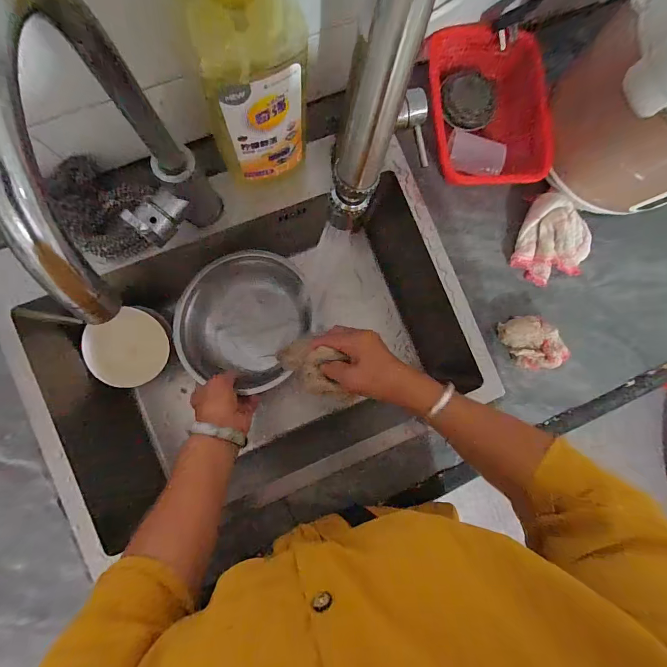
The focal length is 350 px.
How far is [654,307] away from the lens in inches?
20.43

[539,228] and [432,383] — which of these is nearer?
[432,383]

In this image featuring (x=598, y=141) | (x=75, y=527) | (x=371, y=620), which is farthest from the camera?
(x=598, y=141)

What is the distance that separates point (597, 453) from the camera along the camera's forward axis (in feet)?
5.148

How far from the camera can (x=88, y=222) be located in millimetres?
416

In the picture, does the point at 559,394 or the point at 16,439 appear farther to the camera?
the point at 559,394

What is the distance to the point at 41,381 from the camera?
0.443 meters

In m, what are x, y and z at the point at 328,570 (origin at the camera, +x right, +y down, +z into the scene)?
(-0.004, 0.173, 0.252)

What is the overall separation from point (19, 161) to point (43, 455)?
0.424m

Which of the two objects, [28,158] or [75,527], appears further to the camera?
[75,527]

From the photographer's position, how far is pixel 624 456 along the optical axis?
4.844ft

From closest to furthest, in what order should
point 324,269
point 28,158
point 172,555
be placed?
point 28,158, point 172,555, point 324,269

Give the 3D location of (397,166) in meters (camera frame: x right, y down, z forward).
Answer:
(0.089, -0.232, 0.481)

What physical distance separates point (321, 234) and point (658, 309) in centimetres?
55.0

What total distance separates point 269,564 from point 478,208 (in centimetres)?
49.6

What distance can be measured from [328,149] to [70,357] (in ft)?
1.567

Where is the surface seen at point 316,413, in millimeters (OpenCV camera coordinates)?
(-33, 155, 667)

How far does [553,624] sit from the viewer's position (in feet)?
0.612

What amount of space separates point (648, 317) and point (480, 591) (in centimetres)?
51.8

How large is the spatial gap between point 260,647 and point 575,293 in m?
0.561

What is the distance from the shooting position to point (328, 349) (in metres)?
0.418

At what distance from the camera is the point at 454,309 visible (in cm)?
48.9

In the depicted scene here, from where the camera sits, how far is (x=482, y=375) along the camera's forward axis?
19.25 inches
